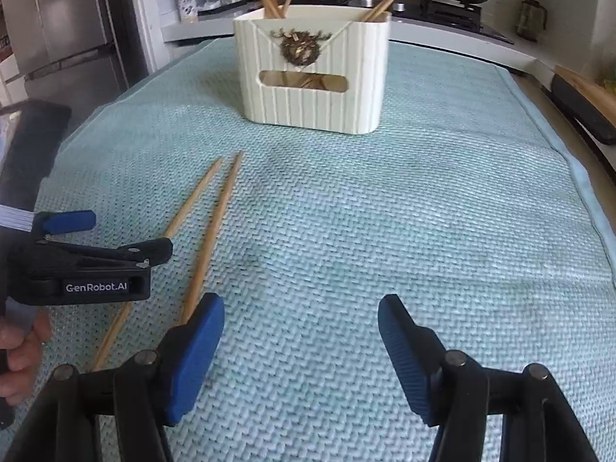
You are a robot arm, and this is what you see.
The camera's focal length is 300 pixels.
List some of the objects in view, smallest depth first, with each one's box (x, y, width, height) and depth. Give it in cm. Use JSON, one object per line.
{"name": "wooden chopstick", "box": [89, 157, 135, 214], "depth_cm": 17.1}
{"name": "wooden chopstick", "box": [180, 152, 64, 172], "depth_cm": 18.0}
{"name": "white plastic basket", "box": [234, 5, 156, 129], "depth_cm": 28.4}

